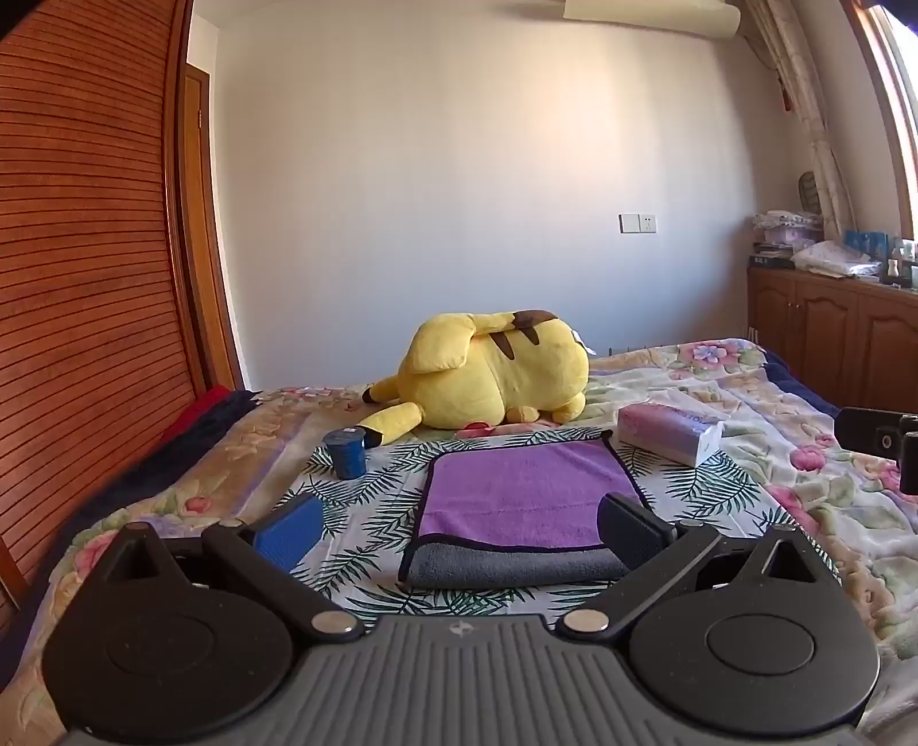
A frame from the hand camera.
To have a horizontal scan of the image reach the yellow plush toy only after the tissue pack, should it begin at the left or right edge?
right
Want the tissue pack closer to the image centre? Push it from which side, right or left?
right
If a lidar swept both from the same distance, which of the yellow plush toy or the blue cup would it hit with fewer beams?
the blue cup
If the left arm grips the blue cup across its width and the right arm grips the yellow plush toy the same way, which arm's gripper is open wider, right arm or left arm?
right arm
Shifting the yellow plush toy which way, right or left in the camera view, would widen the horizontal gap between it and the blue cup?
right
